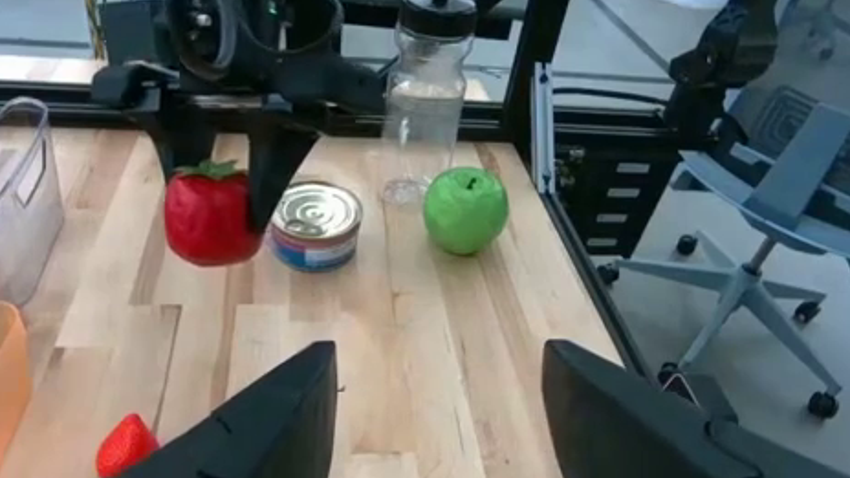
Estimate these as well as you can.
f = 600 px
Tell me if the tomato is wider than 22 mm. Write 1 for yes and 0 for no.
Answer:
1
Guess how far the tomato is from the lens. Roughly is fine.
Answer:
345 mm
